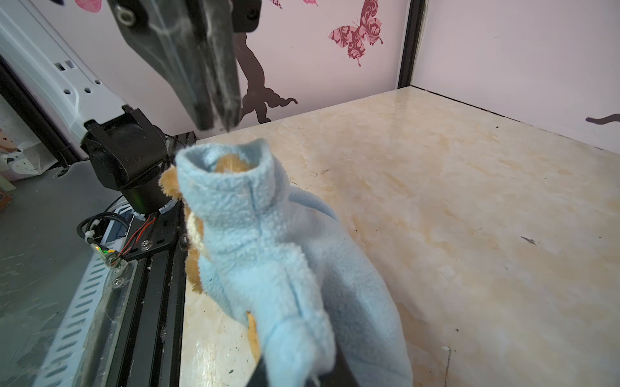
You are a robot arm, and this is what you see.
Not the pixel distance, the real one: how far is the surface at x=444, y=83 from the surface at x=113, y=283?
Roughly 871 mm.
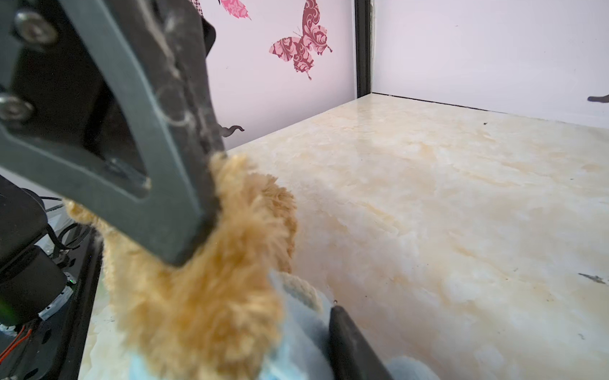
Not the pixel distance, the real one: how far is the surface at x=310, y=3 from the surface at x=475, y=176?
Roughly 538 mm.
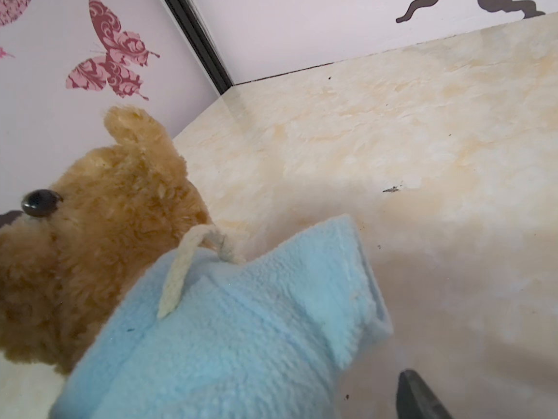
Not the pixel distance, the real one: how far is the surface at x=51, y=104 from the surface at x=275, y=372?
Roughly 699 mm.
